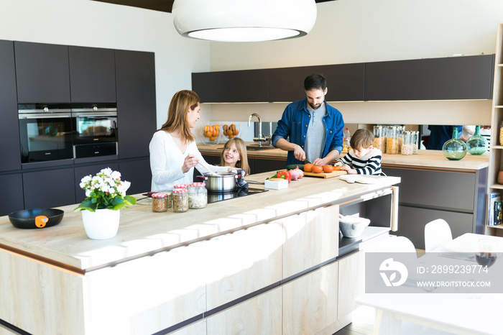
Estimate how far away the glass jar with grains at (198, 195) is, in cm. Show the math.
Edge pixels: (197, 182), (197, 208)
Real size: about 12.9 cm
Size in the image = 208 - 182 = 26 px
Focal length: about 500 px
Depth = focal length * real size / size in the image = 500 * 12.9 / 26 = 248.1 cm
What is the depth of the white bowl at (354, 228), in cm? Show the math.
Edge pixels: (338, 222), (370, 222)
Real size: about 20.1 cm
Size in the image = 370 - 338 = 32 px
Depth = focal length * real size / size in the image = 500 * 20.1 / 32 = 314.1 cm
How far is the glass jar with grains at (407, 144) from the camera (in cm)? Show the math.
Edge pixels: (407, 131), (406, 154)
Real size: about 23.8 cm
Size in the image = sqrt((407 - 406)^2 + (154 - 131)^2) = 23 px
Depth = focal length * real size / size in the image = 500 * 23.8 / 23 = 517.4 cm
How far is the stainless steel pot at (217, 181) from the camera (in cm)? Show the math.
Edge pixels: (197, 177), (238, 175)
Real size: about 23.6 cm
Size in the image = sqrt((238 - 197)^2 + (177 - 175)^2) = 41 px
Depth = focal length * real size / size in the image = 500 * 23.6 / 41 = 287.8 cm
